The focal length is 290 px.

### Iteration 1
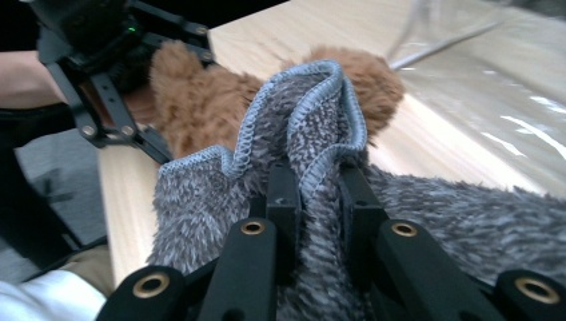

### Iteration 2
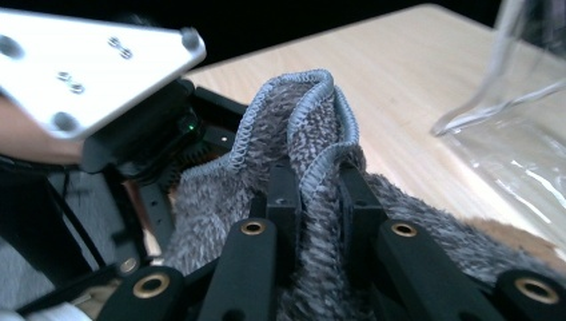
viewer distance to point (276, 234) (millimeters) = 67
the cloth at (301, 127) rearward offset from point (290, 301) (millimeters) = 25
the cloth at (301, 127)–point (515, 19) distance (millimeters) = 234
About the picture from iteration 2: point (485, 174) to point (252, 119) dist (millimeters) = 281
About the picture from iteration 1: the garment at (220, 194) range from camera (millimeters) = 103
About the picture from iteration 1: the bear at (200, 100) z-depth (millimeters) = 168
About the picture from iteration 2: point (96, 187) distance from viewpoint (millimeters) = 143
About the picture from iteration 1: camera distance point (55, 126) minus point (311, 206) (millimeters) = 1113
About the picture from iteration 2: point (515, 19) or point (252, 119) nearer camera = point (252, 119)
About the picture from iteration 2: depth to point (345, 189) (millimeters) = 83
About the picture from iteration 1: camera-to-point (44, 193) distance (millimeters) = 1257
